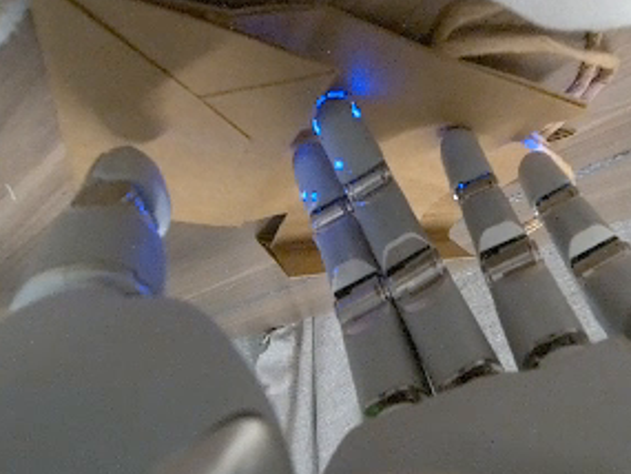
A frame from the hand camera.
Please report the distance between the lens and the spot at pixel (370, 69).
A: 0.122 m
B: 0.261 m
A

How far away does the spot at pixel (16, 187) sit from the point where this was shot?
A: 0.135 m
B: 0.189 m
B

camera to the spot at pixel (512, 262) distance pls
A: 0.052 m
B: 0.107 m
B

